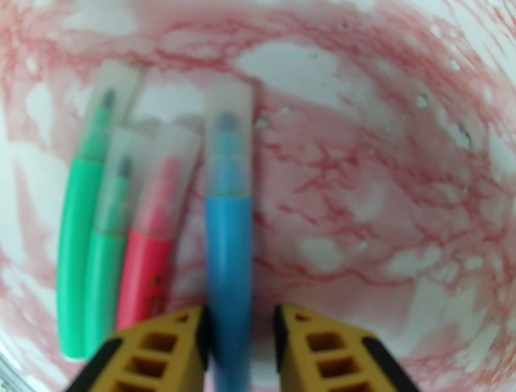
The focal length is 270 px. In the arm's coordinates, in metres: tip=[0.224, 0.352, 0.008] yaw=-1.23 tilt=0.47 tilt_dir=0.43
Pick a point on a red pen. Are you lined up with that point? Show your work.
Red pen: pixel (146, 264)
Spot straight below the gripper: (250, 320)
Gap right in the picture ≈ -0.034 m
Gap up in the picture ≈ 0.024 m
Picture right, in the arm's axes = (cos(yaw), sin(yaw)) = (cos(-1.23), sin(-1.23)) = (0.334, -0.942)
Picture up, in the arm's axes = (-sin(yaw), cos(yaw)) = (0.942, 0.334)
Move = gap right * picture right + gap up * picture up = -0.034 * (0.334, -0.942) + 0.024 * (0.942, 0.334) = (0.011, 0.040) m
Target = tip + move = (0.224, 0.352) + (0.011, 0.040) = (0.235, 0.392) m
Length of the move = sqrt(0.011^2 + 0.040^2) = 0.041 m
Lined up (within 0.02 m)? 0.041 >= 0.02, so no
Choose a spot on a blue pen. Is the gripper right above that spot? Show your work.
Blue pen: pixel (228, 258)
Spot straight below the gripper: (250, 320)
Gap right in the picture ≈ -0.006 m
Gap up in the picture ≈ 0.028 m
Picture right, in the arm's axes = (cos(yaw), sin(yaw)) = (cos(-1.23), sin(-1.23)) = (0.334, -0.942)
Picture up, in the arm's axes = (-sin(yaw), cos(yaw)) = (0.942, 0.334)
Move = gap right * picture right + gap up * picture up = -0.006 * (0.334, -0.942) + 0.028 * (0.942, 0.334) = (0.024, 0.015) m
Target = tip + move = (0.224, 0.352) + (0.024, 0.015) = (0.248, 0.367) m
Length of the move = sqrt(0.024^2 + 0.015^2) = 0.028 m
Lined up (within 0.02 m)? 0.028 >= 0.02, so no
